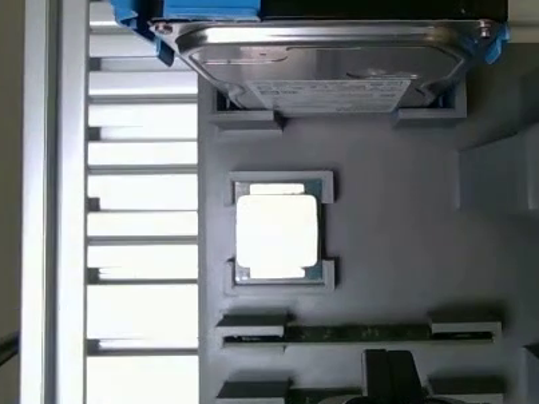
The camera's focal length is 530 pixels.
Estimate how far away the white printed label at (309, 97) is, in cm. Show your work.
Actual size ≈ 6.2 cm
Endpoints: (258, 98), (403, 96)
Size in pixels = √((403 - 258)² + (98 - 96)²) = 145 px
Distance from the camera = focal length · actual size / size in pixels = 530 · 6.2 / 145 = 22.7 cm
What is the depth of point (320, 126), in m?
0.29
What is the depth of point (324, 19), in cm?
14.5
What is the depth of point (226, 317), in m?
0.28
